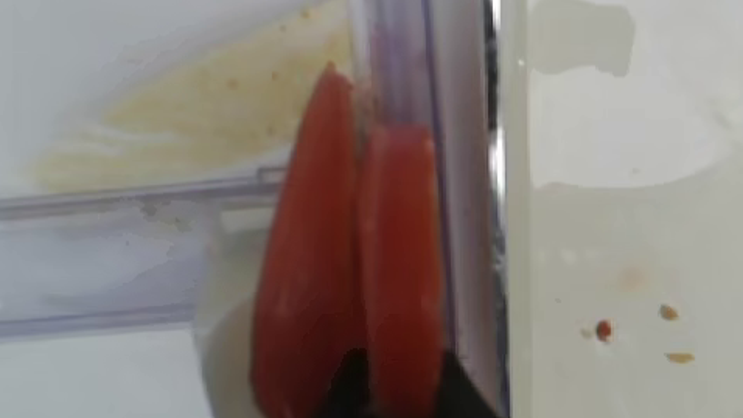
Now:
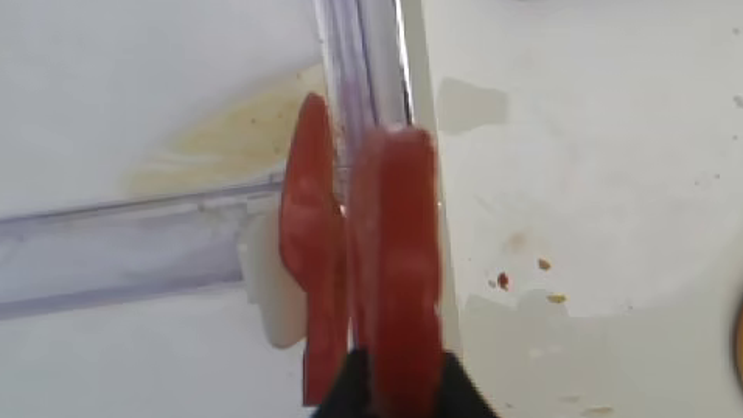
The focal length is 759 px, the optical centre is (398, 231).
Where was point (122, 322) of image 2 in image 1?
[46, 359]
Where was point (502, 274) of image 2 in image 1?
[604, 322]
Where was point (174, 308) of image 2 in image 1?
[121, 344]
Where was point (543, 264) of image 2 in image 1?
[667, 313]
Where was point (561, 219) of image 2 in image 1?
[707, 251]
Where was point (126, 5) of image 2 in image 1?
out of view
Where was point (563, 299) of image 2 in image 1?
[688, 358]
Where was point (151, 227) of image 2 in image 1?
[78, 236]
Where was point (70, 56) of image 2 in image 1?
out of view
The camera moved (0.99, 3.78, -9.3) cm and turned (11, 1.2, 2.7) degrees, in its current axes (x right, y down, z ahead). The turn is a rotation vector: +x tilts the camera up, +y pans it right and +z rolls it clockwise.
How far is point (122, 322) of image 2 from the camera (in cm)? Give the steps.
Match in image 1: (46, 359)
Lens distortion: small
With the camera's turn undone = (46, 359) rotated by (-11, -1.2, -2.7) degrees = (17, 536)
Disparity in y = 536 - 322 = 214 px
Pixels from centre = 536 - 231 = 305 px
Depth = (focal length * move down - pixels from centre * move ahead) / disparity = (759 * 3.78 - 305 * (-9.3)) / 214 = (2869.02 - (-2836.5)) / 214 = 5705.52 / 214 = 26.7 cm
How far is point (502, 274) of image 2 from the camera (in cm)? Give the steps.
Match in image 1: (604, 322)
Lens distortion: small
With the camera's turn undone = (604, 322) rotated by (-11, -1.2, -2.7) degrees = (603, 464)
Disparity in y = 464 - 274 = 190 px
Pixels from centre = 464 - 231 = 233 px
Depth = (focal length * move down - pixels from centre * move ahead) / disparity = (759 * 3.78 - 233 * (-9.3)) / 190 = (2869.02 - (-2166.9)) / 190 = 5035.92 / 190 = 26.5 cm
